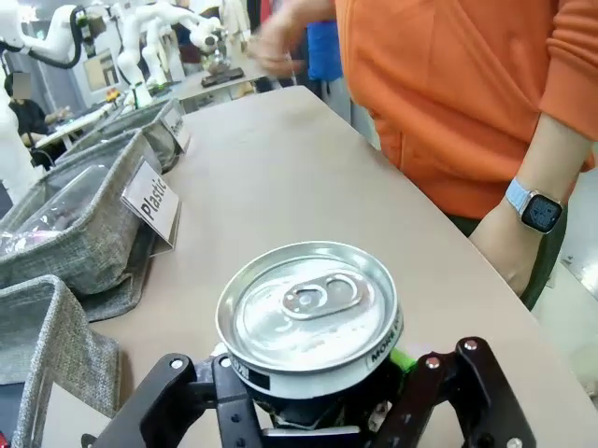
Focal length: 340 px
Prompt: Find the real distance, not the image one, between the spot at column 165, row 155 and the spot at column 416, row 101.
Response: 0.428 m

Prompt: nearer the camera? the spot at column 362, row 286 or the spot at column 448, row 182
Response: the spot at column 362, row 286

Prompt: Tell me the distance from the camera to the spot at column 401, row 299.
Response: 0.257 m

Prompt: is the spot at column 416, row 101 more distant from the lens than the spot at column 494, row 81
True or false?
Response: true

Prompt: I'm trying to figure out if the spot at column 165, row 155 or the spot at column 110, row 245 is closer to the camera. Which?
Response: the spot at column 110, row 245

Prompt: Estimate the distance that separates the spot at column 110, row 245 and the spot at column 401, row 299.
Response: 0.262 m

